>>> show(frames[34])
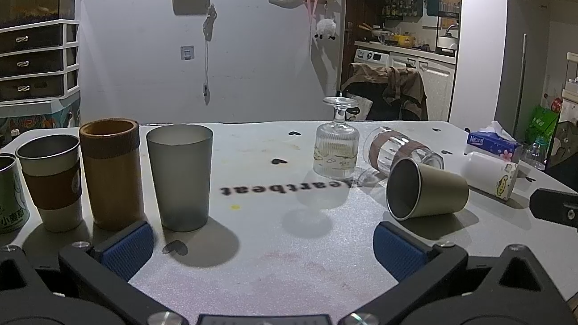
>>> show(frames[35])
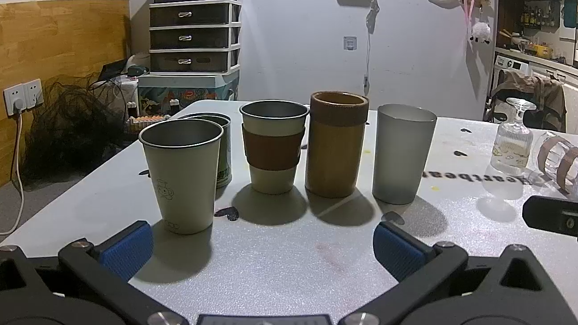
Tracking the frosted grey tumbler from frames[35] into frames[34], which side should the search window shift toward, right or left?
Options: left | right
left

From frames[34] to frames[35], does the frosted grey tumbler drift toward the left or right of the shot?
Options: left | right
right

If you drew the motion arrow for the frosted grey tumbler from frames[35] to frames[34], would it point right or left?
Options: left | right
left

